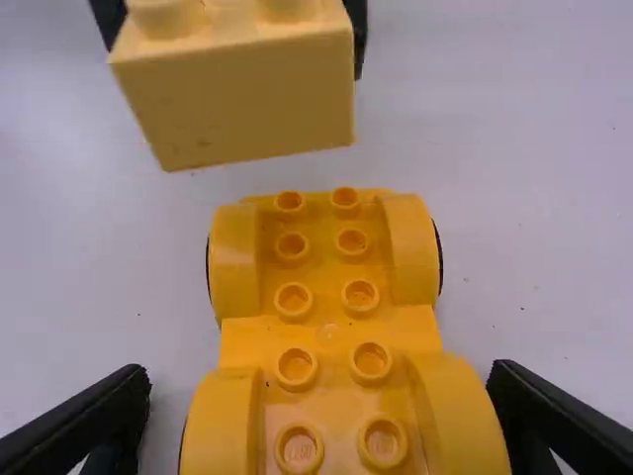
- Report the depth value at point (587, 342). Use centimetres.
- approximately 11.0 centimetres
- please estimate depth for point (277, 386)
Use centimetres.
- approximately 7.6 centimetres
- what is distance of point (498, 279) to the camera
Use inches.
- approximately 4.9 inches
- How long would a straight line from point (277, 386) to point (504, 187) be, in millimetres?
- approximately 120 millimetres
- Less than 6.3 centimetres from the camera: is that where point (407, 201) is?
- nope
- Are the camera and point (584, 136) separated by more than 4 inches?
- yep
